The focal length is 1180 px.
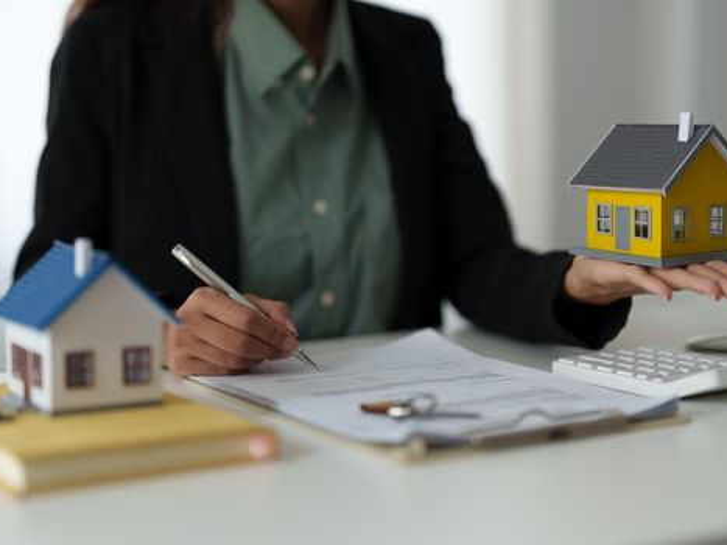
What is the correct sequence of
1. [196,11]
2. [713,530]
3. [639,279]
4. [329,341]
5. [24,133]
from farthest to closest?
[24,133] → [196,11] → [329,341] → [639,279] → [713,530]

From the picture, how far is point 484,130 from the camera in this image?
121 inches

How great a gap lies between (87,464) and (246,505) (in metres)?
0.10

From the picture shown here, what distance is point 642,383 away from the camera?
3.13 feet

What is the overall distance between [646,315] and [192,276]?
1.93 ft

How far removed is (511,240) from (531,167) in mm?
1631

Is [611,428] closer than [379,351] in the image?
Yes

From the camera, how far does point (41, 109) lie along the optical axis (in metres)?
2.43

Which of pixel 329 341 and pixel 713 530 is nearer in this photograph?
pixel 713 530

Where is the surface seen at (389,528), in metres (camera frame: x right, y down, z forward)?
(0.01, 0.14, 0.65)

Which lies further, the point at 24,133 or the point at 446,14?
the point at 446,14

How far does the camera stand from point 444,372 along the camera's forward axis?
1.01 meters

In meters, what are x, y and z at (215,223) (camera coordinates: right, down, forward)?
(-0.18, -0.06, 1.44)

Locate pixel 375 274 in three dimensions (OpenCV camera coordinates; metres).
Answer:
(0.02, 0.00, 1.57)

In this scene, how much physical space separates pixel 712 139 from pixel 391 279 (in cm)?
66

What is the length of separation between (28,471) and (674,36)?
9.83 feet

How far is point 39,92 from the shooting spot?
7.95 ft

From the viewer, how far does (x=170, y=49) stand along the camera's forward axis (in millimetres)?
1495

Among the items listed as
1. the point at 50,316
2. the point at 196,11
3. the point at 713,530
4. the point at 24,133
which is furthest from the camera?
the point at 24,133

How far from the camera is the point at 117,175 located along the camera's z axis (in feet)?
4.69

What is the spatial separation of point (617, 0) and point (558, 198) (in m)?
0.57

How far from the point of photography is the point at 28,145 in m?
2.43

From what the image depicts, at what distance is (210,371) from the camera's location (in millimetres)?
1027
